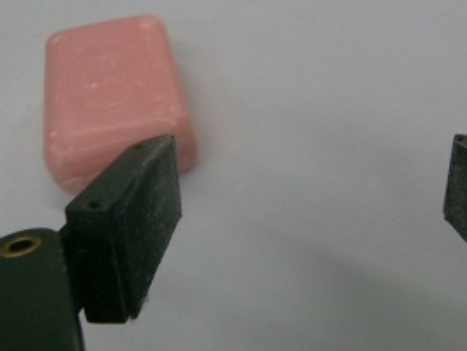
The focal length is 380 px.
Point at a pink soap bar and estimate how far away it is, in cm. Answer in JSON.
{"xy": [115, 94], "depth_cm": 14.4}
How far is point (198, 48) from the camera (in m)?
0.201
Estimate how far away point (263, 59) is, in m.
0.196
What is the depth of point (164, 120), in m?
0.139
